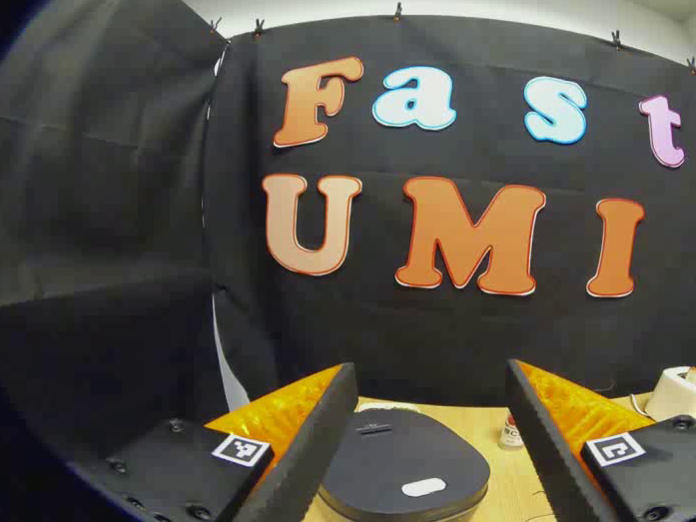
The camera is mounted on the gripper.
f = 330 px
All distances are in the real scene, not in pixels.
Operator: Measure point 580,252 to point 332,247, straight line. Answer in a sentence.
Robot: In the real scene, point 580,252 and point 332,247 are separated by 66.3 centimeters, point to point.
Operator: If you stretched a string from point 624,272 straight to point 416,203, how long would it be? Answer in a sentence.
Robot: The real-world distance between point 624,272 and point 416,203 is approximately 62.4 centimeters.
Operator: Say whether point 624,272 is located less than 30 centimeters from the camera that shot this. Return a boolean.
Robot: false
